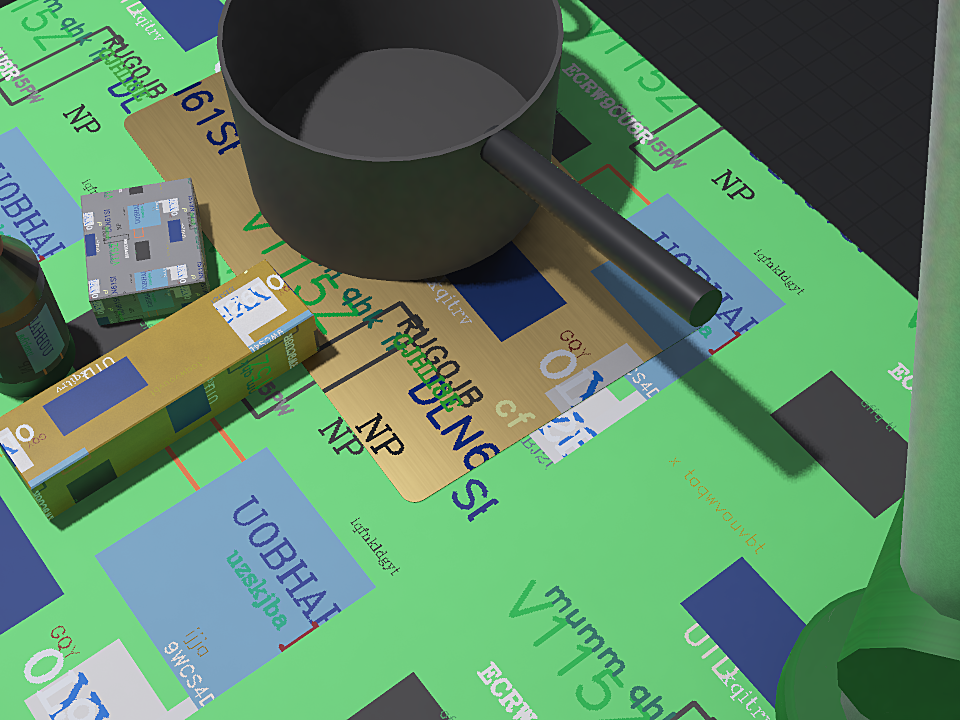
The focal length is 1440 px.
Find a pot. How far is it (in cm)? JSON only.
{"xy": [410, 108], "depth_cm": 94.4}
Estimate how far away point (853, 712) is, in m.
0.682
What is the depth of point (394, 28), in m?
0.958
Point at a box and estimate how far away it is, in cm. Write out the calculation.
Position in the image: (156, 388)
Endpoints: (16, 473), (298, 297)
Span in the image = sqrt((298 - 16)^2 + (473 - 297)^2) = 332 px
Physical span ≈ 18.1 cm
Depth = focal length * physical span / span in the image = 1440 * 18.1 / 332 = 78.5 cm
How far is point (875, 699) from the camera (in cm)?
59.4
